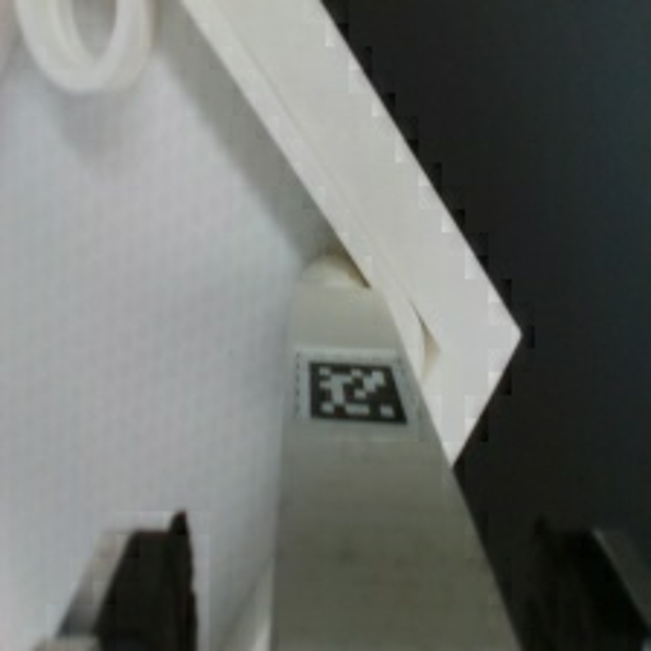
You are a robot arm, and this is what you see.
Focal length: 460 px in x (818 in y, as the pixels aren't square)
**the point at (x=175, y=155) vs the point at (x=321, y=59), which is further away**
point at (x=175, y=155)

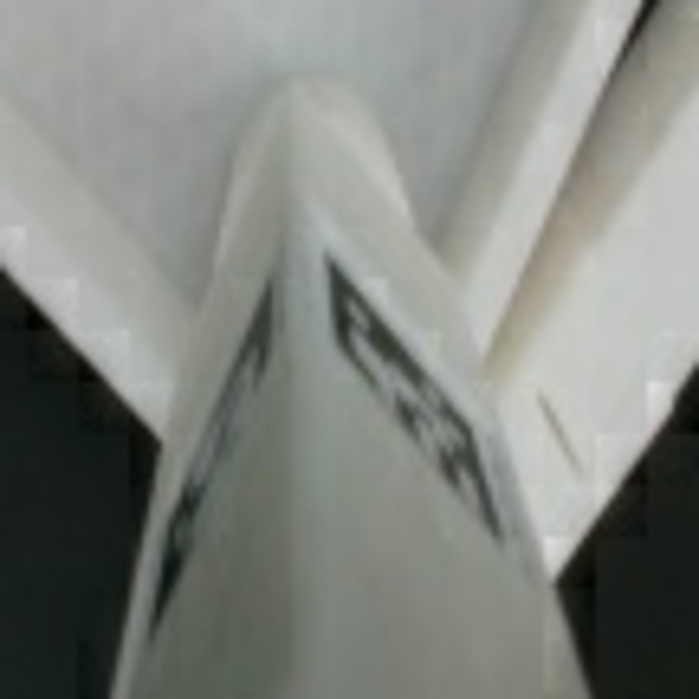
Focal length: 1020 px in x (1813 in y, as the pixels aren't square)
**the point at (x=436, y=430) vs the point at (x=93, y=624), which is further away**
point at (x=93, y=624)

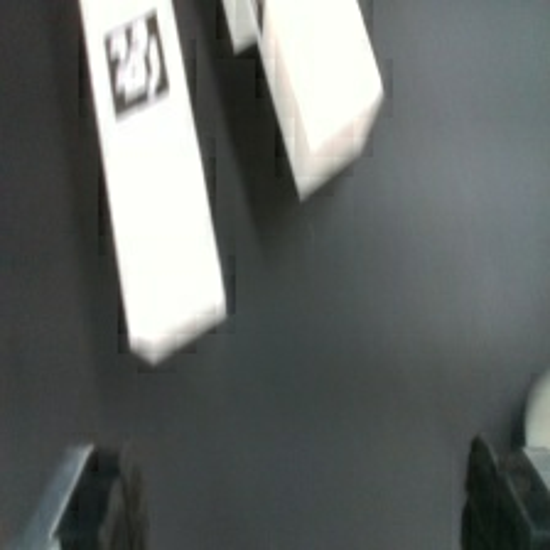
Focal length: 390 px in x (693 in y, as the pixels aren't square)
**the point at (x=367, y=82) vs the point at (x=249, y=94), which is further away**
point at (x=249, y=94)

